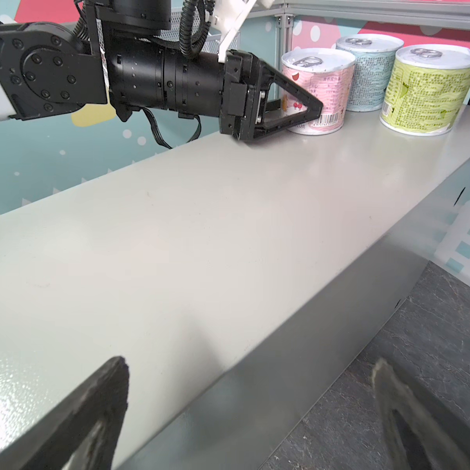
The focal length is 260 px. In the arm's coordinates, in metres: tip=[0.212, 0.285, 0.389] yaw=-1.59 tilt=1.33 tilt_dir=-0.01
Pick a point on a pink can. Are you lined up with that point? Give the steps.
Pink can: pixel (332, 81)
Spot straight below the gripper: (249, 405)
Error right in the image: about 0.082 m
Error up in the image: about 0.235 m
Image right, in the arm's axes = (cos(yaw), sin(yaw)) = (cos(-1.59), sin(-1.59)) = (-0.019, -1.000)
Image up, in the arm's axes = (-sin(yaw), cos(yaw)) = (1.000, -0.019)
Move = error right * image right + error up * image up = 0.082 * (-0.019, -1.000) + 0.235 * (1.000, -0.019) = (0.233, -0.086) m
New position = tip + move = (0.212, 0.285) + (0.233, -0.086) = (0.445, 0.199) m
Distance to move = sqrt(0.233^2 + (-0.086)^2) = 0.248 m
Lined up (within 0.02 m)? 0.248 >= 0.02, so no
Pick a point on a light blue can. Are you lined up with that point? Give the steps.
Light blue can: pixel (368, 73)
Spot straight below the gripper: (249, 405)
Error right in the image: about 0.138 m
Error up in the image: about 0.291 m
Image right, in the arm's axes = (cos(yaw), sin(yaw)) = (cos(-1.59), sin(-1.59)) = (-0.019, -1.000)
Image up, in the arm's axes = (-sin(yaw), cos(yaw)) = (1.000, -0.019)
Move = error right * image right + error up * image up = 0.138 * (-0.019, -1.000) + 0.291 * (1.000, -0.019) = (0.288, -0.144) m
New position = tip + move = (0.212, 0.285) + (0.288, -0.144) = (0.500, 0.141) m
Distance to move = sqrt(0.288^2 + (-0.144)^2) = 0.322 m
Lined up (within 0.02 m)? 0.322 >= 0.02, so no
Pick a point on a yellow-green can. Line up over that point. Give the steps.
Yellow-green can: pixel (426, 89)
Spot straight below the gripper: (249, 405)
Error right in the image: about 0.171 m
Error up in the image: about 0.227 m
Image right, in the arm's axes = (cos(yaw), sin(yaw)) = (cos(-1.59), sin(-1.59)) = (-0.019, -1.000)
Image up, in the arm's axes = (-sin(yaw), cos(yaw)) = (1.000, -0.019)
Move = error right * image right + error up * image up = 0.171 * (-0.019, -1.000) + 0.227 * (1.000, -0.019) = (0.224, -0.175) m
New position = tip + move = (0.212, 0.285) + (0.224, -0.175) = (0.436, 0.110) m
Distance to move = sqrt(0.224^2 + (-0.175)^2) = 0.284 m
Lined up to begin with (within 0.02 m)? 0.284 >= 0.02, so no
